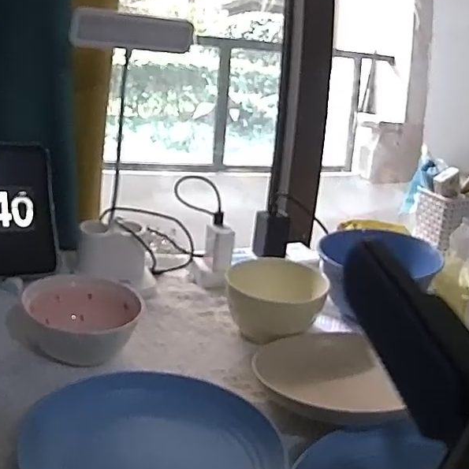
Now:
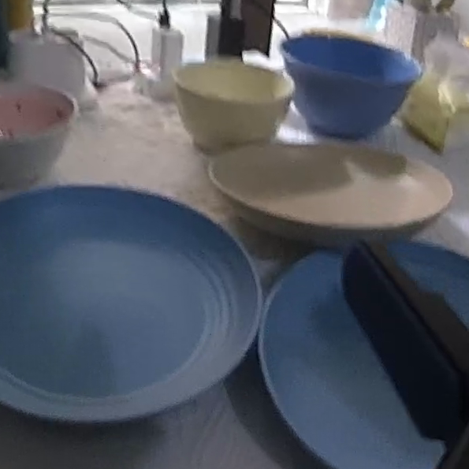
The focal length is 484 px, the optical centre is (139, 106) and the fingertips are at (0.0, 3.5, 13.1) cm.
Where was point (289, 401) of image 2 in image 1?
out of view
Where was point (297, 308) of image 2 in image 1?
out of view
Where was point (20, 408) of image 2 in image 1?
out of view
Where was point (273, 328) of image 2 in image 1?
out of view
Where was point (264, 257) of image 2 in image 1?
[293, 434]
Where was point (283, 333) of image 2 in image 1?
out of view
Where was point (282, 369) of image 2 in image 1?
out of view
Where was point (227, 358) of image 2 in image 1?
out of view
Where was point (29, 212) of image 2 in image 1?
[100, 391]
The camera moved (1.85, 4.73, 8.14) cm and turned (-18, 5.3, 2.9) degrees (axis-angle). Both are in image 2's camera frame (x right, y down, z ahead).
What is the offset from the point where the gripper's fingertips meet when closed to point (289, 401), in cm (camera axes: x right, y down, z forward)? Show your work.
In image 1: out of view, so can't triangulate
Depth ≈ 20.0 cm
Right of the camera ≈ 7.5 cm
Down from the camera ≈ 14.7 cm
From the fingertips = (right, down, depth) - fingertips = (7.5, 14.7, 20.0) - (0.0, 3.5, 13.1) = (7.5, 11.2, 6.9) cm
Between the fingers? no
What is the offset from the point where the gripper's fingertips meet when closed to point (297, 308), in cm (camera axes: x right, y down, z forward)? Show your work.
In image 1: out of view, so can't triangulate
Depth ≈ 25.4 cm
Right of the camera ≈ 9.2 cm
Down from the camera ≈ 11.8 cm
From the fingertips = (right, down, depth) - fingertips = (9.2, 11.8, 25.4) - (0.0, 3.5, 13.1) = (9.2, 8.3, 12.3) cm
Between the fingers? no
